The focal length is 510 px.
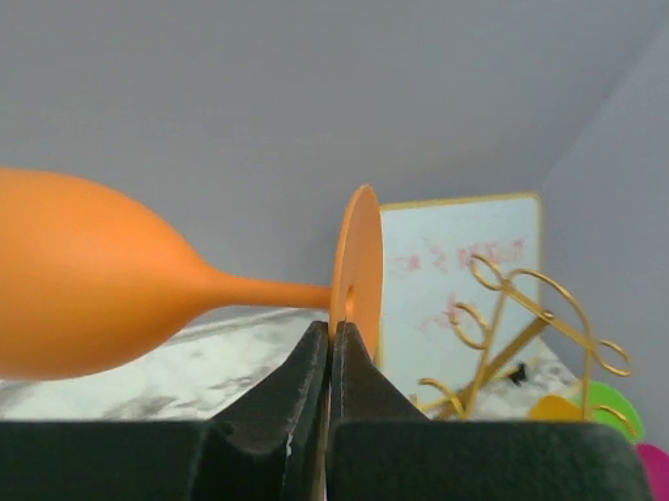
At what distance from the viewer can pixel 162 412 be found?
1.874 feet

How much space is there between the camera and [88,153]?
416mm

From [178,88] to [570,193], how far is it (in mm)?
736

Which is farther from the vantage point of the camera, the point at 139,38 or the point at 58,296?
the point at 139,38

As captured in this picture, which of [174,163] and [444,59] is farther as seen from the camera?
[444,59]

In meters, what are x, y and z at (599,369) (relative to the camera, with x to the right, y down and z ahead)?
(0.480, 0.217, 0.895)

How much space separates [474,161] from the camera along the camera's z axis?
750 millimetres

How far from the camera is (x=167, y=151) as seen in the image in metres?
0.456

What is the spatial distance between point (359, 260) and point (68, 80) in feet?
0.988

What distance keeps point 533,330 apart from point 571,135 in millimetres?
583

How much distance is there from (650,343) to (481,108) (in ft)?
1.670

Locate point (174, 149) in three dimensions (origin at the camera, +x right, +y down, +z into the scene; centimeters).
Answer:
(-13.9, -8.8, 45.7)

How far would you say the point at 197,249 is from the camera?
571mm

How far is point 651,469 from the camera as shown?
58.0cm

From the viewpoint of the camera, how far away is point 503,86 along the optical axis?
0.650 metres

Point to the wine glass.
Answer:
[55, 288]

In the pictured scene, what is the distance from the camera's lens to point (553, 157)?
88.4cm
